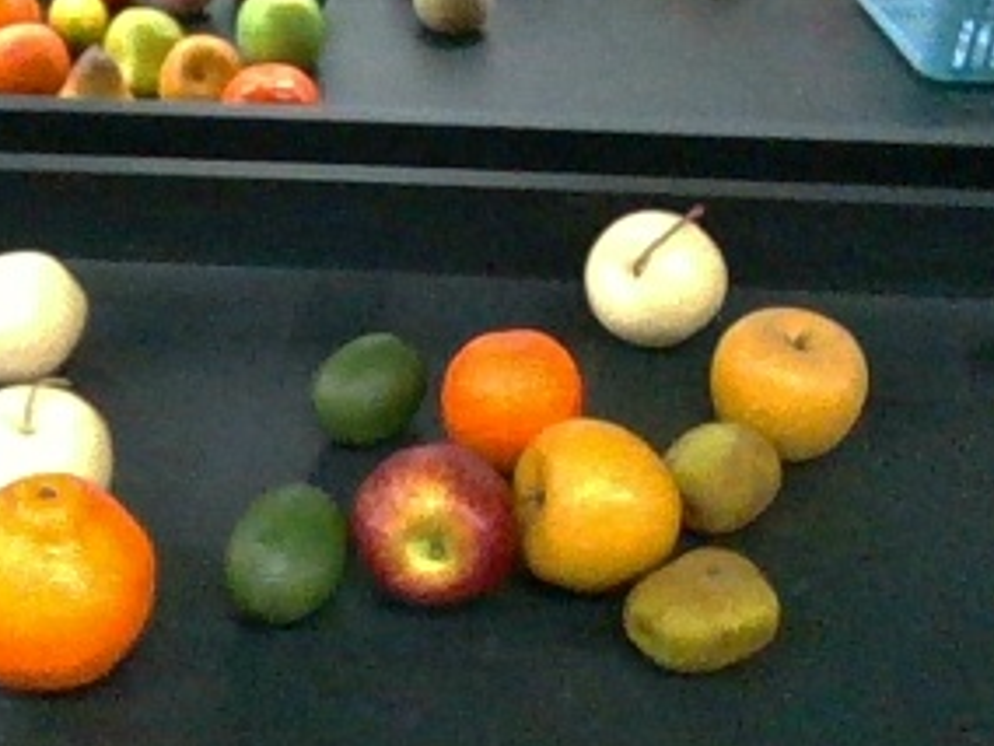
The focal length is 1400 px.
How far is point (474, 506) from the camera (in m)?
0.693
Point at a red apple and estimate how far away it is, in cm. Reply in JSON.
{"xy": [432, 513], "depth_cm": 68.9}
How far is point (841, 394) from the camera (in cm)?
81.2
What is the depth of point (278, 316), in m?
0.990
